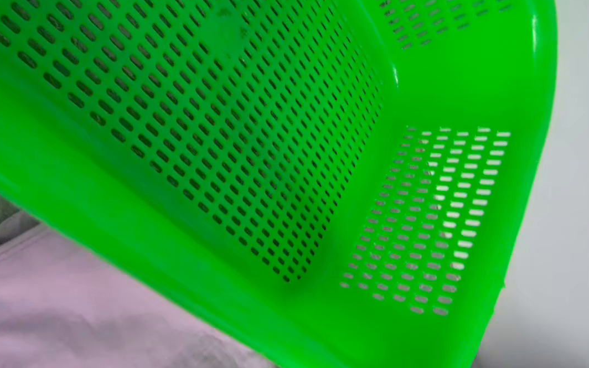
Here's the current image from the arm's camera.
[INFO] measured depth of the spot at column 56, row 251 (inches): 5.5
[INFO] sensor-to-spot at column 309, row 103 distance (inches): 10.6
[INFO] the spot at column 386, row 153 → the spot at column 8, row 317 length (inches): 10.8
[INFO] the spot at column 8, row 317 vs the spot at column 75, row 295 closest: spot at column 8, row 317
